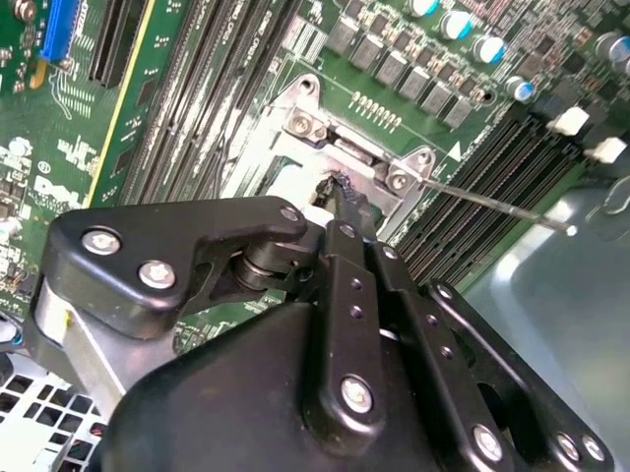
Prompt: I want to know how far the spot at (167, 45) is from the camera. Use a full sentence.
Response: The distance between the lens and the spot at (167, 45) is 5.3 inches.

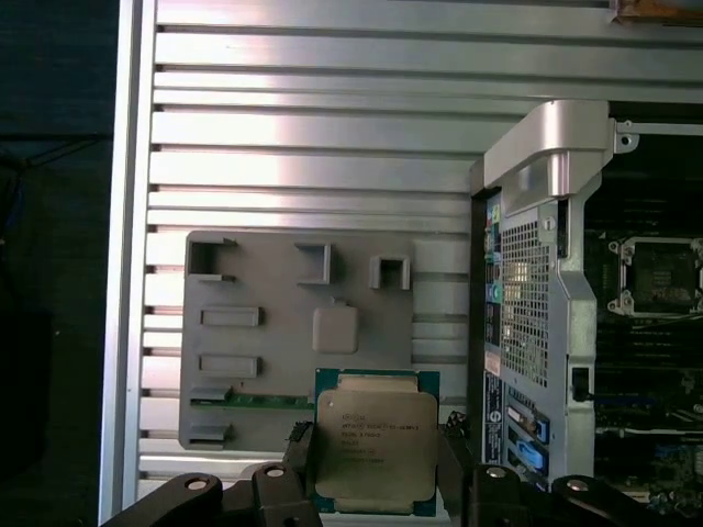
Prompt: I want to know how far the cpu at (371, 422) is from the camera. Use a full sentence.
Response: The distance between the lens and the cpu at (371, 422) is 6.0 inches.

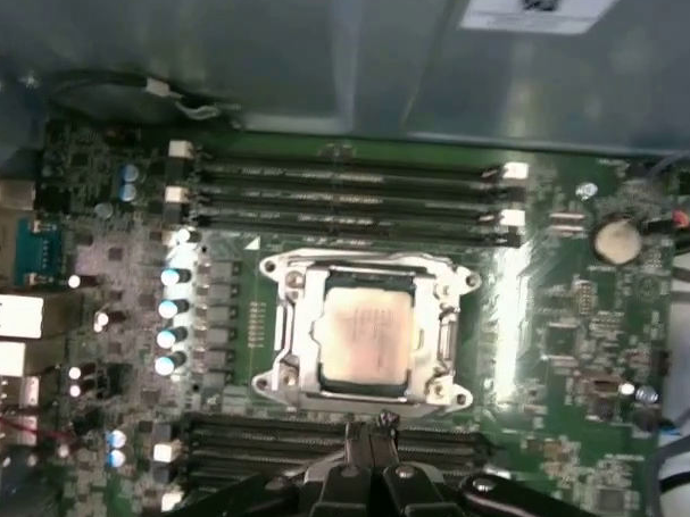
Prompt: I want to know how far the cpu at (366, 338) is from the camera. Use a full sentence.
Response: The distance between the lens and the cpu at (366, 338) is 8.1 inches.

